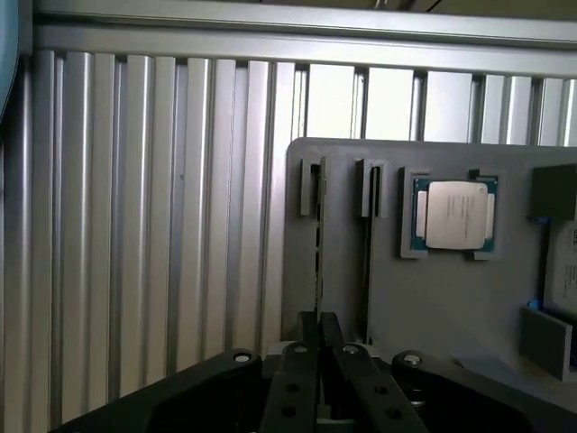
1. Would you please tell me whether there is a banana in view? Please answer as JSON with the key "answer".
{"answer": "no"}
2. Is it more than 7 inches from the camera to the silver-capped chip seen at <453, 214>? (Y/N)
Y.
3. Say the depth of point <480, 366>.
8.9 inches.
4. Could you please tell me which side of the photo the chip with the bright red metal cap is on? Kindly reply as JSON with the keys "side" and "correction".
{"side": "right", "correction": "The chip's metal cap is silver, not bright red."}
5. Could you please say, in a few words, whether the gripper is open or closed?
It looks closed.
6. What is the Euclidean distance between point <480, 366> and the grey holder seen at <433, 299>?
2.0 inches.
